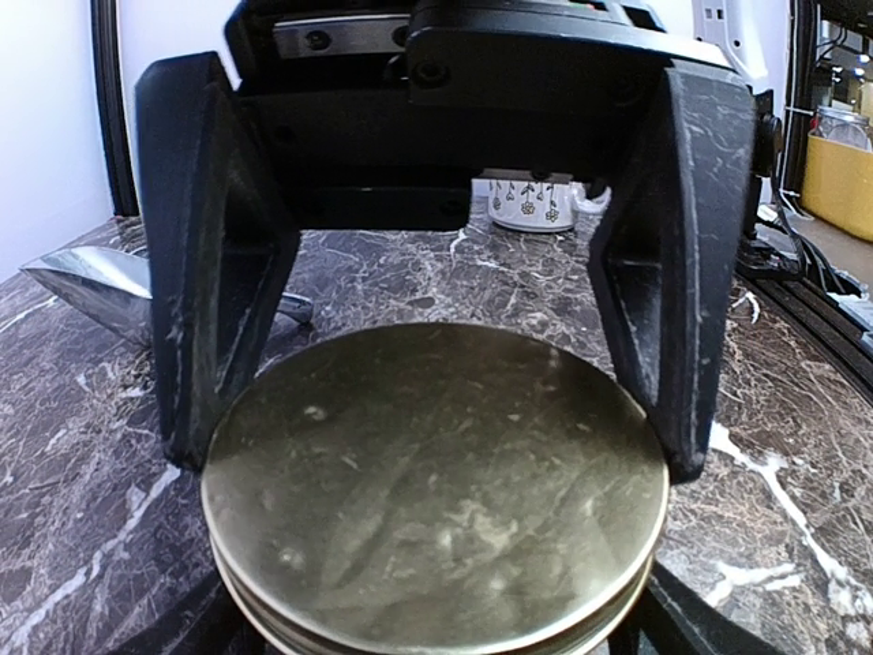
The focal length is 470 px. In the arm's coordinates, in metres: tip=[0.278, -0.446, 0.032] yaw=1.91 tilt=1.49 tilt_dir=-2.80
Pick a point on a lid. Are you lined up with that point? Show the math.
Lid: at (423, 487)
Going straight down, the gripper lands at: (435, 578)
Error right in the image ≈ 0.000 m
Error up in the image ≈ -0.007 m (measured in the arm's xy plane; from this camera angle, the point appears above the landing spot)
Image right, in the arm's axes = (cos(yaw), sin(yaw)) = (cos(1.91), sin(1.91)) = (-0.333, 0.943)
Image up, in the arm's axes = (-sin(yaw), cos(yaw)) = (-0.943, -0.333)
Move = error right × image right + error up × image up = 0.000 × (-0.333, 0.943) + (-0.007) × (-0.943, -0.333) = (0.007, 0.002) m
New position = tip + move = (0.278, -0.446) + (0.007, 0.002) = (0.285, -0.444) m
Distance to move = √(0.007² + 0.002²) = 0.007 m
Lined up (within 0.02 m)? 0.007 < 0.02, so yes
